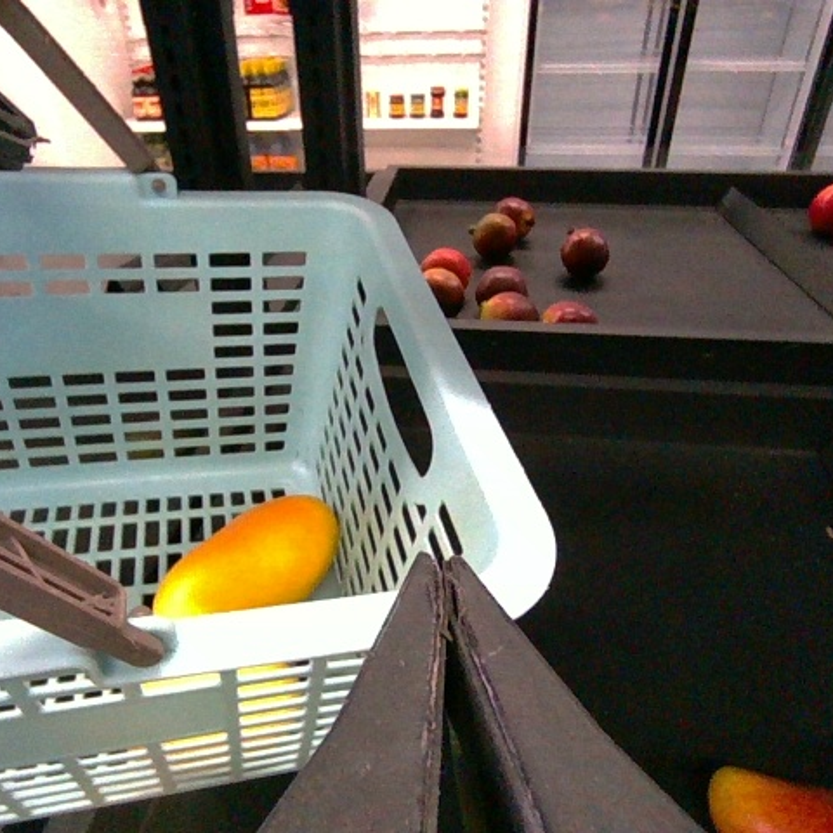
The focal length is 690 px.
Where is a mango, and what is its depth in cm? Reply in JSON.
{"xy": [750, 802], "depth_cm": 43.7}
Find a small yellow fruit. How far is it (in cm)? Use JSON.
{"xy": [271, 556], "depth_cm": 37.3}
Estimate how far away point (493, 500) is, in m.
0.228
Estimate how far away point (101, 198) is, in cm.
36.2
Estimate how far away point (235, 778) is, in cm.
29.8
